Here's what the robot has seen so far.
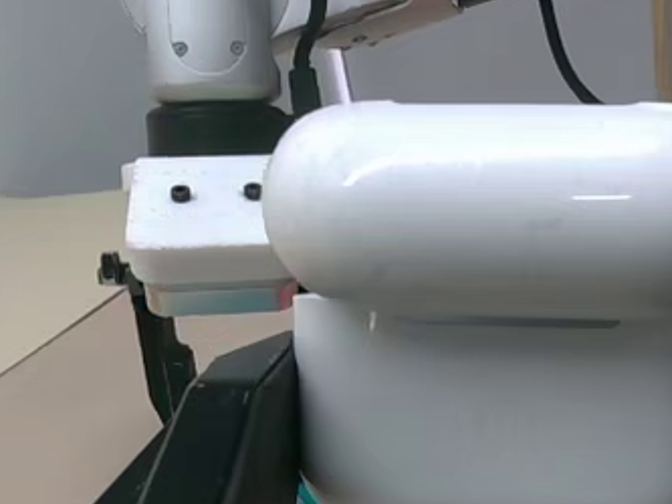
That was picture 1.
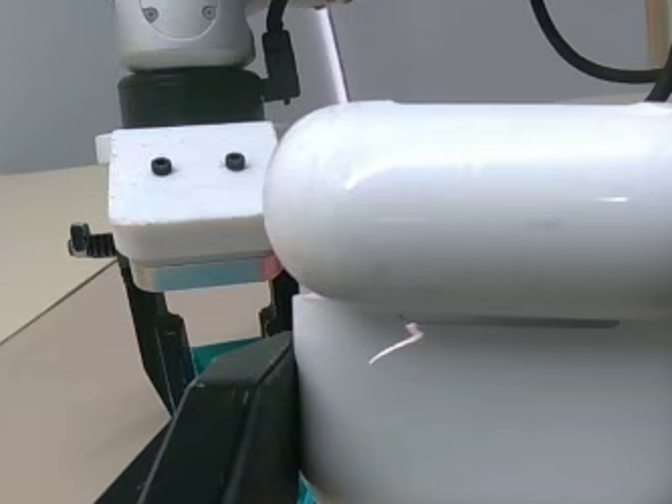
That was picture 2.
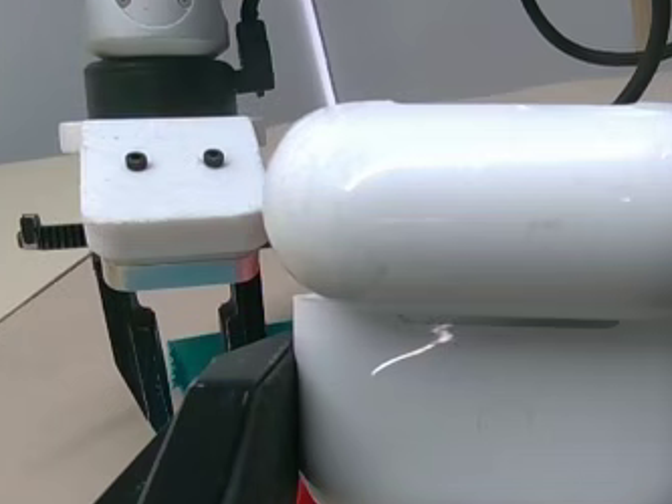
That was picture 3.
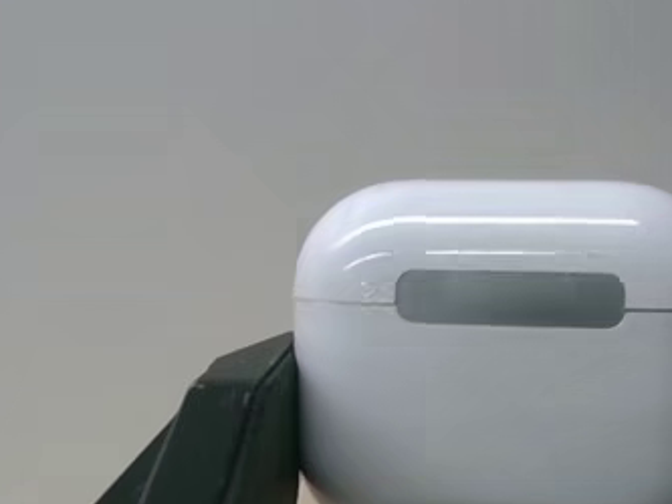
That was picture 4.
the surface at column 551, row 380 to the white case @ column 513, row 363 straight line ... 4 millimetres
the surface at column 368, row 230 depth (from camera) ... 88 millimetres
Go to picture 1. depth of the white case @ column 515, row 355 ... 84 millimetres
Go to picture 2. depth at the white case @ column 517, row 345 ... 84 millimetres
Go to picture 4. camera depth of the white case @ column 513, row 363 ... 83 millimetres
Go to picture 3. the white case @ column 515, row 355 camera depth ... 84 millimetres
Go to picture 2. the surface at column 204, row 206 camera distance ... 213 millimetres
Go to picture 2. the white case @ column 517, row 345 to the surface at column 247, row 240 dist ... 139 millimetres
